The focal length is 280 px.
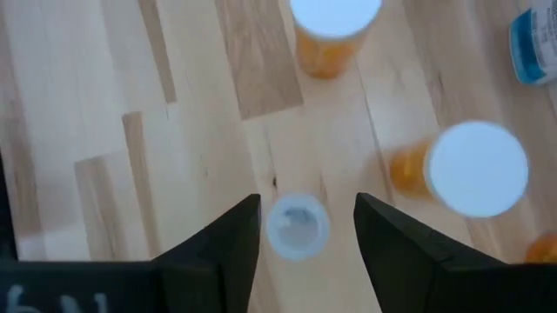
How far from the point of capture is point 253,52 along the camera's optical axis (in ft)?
0.687

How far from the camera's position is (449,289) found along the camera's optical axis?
5.4cm

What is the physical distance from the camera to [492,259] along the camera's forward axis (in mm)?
61

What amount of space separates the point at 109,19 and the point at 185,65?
0.074 metres

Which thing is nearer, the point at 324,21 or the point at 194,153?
the point at 324,21

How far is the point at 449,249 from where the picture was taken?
64 millimetres

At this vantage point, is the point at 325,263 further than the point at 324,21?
Yes

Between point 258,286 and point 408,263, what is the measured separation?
0.153m

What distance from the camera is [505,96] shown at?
19.6cm

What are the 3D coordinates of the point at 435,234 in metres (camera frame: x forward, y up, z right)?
(0.072, -0.019, 0.039)

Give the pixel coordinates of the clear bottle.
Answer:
(297, 228)

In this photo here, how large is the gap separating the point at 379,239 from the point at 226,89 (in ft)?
0.532

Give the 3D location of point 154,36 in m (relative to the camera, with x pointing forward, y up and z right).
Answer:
(0.215, 0.093, -0.098)

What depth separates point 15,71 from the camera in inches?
8.65

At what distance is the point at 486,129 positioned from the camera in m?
0.132

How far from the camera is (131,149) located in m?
0.210

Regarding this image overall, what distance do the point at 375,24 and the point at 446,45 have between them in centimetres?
5.3
